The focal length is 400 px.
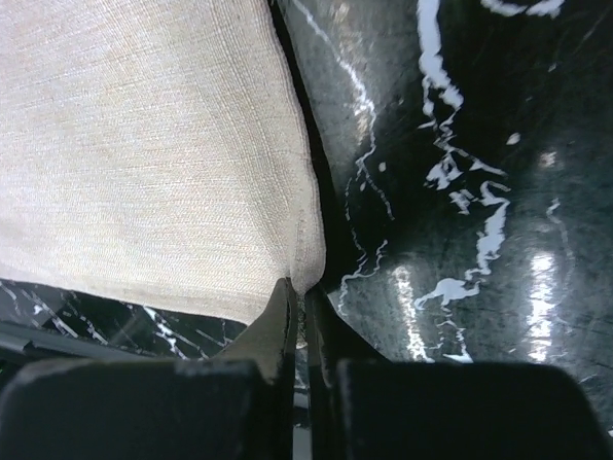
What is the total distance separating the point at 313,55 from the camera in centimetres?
9.7

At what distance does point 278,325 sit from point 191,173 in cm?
6.4

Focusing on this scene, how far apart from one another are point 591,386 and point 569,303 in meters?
0.038

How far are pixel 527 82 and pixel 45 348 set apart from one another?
40.6 cm

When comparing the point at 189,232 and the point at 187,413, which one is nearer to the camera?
the point at 187,413

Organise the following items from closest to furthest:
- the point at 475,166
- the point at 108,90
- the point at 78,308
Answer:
the point at 475,166 → the point at 108,90 → the point at 78,308

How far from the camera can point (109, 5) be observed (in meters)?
0.108

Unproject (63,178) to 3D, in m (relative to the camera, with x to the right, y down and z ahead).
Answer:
(-0.102, -0.021, 0.168)

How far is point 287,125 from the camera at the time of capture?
11.0cm

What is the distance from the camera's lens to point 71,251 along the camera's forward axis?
0.204 metres

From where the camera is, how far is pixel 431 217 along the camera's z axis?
0.367 ft

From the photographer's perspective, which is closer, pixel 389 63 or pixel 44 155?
pixel 389 63

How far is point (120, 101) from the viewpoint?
5.05 inches

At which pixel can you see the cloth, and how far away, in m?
(139,142), 0.137 m

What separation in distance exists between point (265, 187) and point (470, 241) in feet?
0.204

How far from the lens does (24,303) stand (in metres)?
0.294

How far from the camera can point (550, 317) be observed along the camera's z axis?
0.116 meters

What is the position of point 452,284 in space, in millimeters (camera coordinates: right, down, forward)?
(45, 17, 124)
